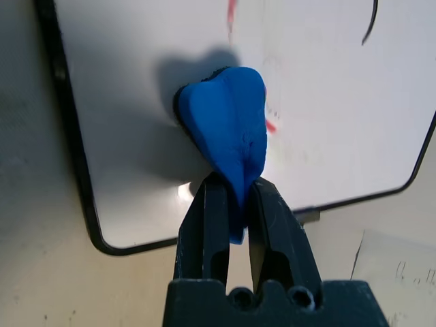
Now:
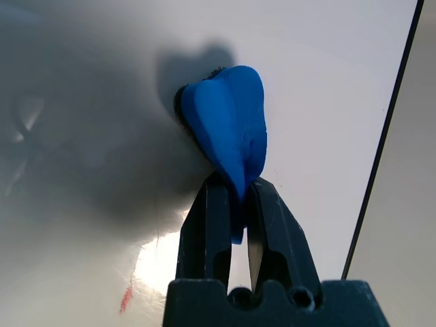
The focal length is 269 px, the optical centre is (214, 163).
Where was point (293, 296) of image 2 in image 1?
on the gripper
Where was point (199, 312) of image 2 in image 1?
on the gripper
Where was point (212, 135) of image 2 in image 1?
moved
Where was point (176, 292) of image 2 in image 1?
on the gripper
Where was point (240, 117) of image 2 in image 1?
moved
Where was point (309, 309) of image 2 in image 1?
on the gripper
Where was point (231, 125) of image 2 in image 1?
moved
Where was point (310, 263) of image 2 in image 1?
on the gripper
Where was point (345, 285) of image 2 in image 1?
on the gripper
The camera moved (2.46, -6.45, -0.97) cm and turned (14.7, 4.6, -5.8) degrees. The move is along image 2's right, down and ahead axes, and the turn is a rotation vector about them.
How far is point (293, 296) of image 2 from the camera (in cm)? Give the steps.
Same point in image 1: it moves with the camera, so can't triangulate
Depth ~ 6.4 cm
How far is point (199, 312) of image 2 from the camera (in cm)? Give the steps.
Same point in image 1: it moves with the camera, so can't triangulate
Depth ~ 5.7 cm
